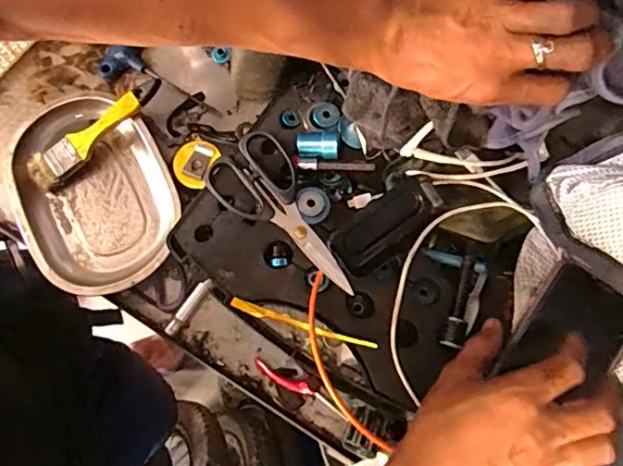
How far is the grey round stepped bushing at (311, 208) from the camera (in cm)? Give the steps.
Endpoints: (313, 187), (313, 224)
Real span ~ 3.7 cm
Span in pixels = 224 - 187 = 37 px
Focal length ~ 520 px
Distance from the camera = focal length * real span / span in pixels = 520 * 3.7 / 37 = 52.0 cm
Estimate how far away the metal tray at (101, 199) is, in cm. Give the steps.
Endpoints: (49, 107), (137, 284)
Real span ~ 21.1 cm
Span in pixels = sqrt((137 - 49)**2 + (284 - 107)**2) = 198 px
Distance from the camera = focal length * real span / span in pixels = 520 * 21.1 / 198 = 55.4 cm
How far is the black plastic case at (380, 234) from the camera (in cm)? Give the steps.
Endpoints: (339, 259), (436, 193)
Real span ~ 10.9 cm
Span in pixels = sqrt((436 - 339)**2 + (259 - 193)**2) = 117 px
Distance from the camera = focal length * real span / span in pixels = 520 * 10.9 / 117 = 48.4 cm
